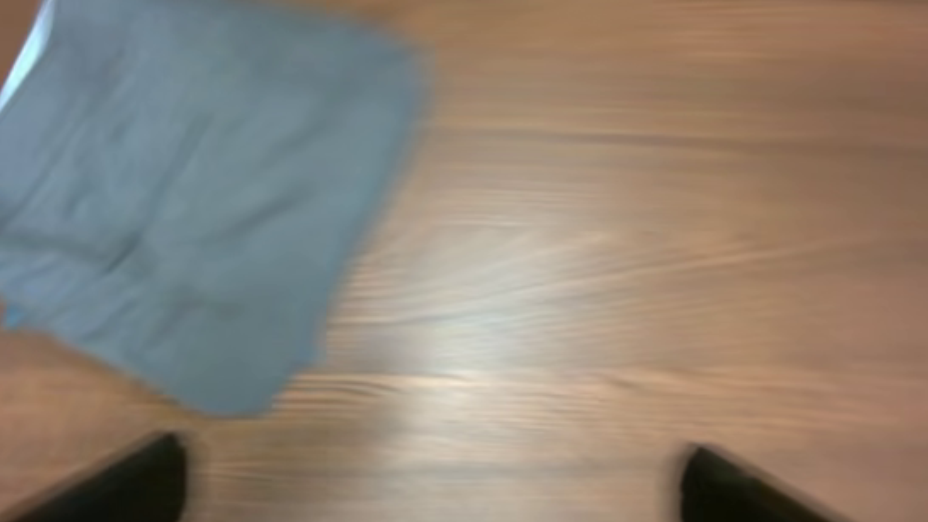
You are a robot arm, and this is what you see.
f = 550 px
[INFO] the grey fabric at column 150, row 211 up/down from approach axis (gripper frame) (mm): down by 55
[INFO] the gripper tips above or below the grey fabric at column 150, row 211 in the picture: below
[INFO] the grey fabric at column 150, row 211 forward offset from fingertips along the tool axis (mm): 271
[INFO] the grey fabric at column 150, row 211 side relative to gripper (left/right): left
